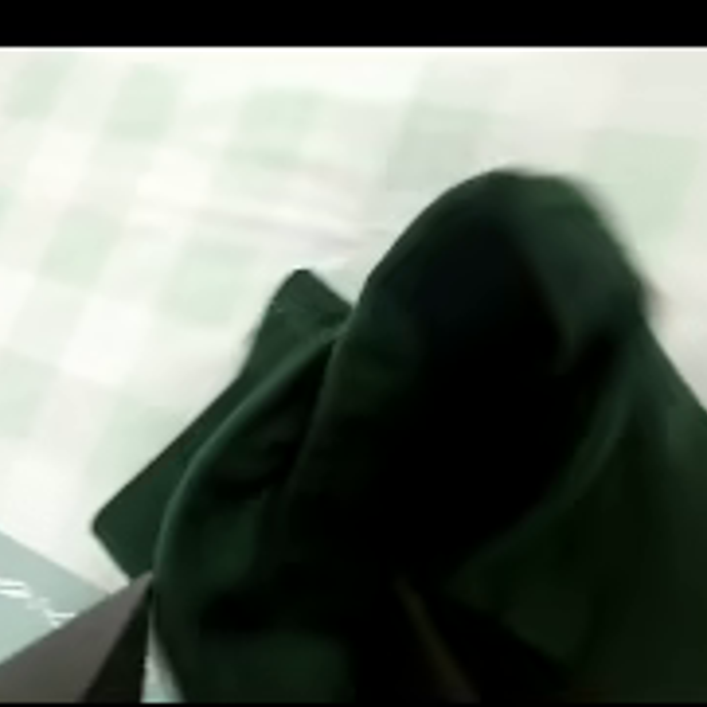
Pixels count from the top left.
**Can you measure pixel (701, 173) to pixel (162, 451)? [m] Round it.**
0.21 meters

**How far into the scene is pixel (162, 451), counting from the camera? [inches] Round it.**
13 inches

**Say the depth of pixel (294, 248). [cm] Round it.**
35 centimeters

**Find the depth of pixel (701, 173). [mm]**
303 millimeters

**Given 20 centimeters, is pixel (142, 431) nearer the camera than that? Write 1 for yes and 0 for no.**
0

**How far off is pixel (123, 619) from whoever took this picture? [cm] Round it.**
16 centimeters

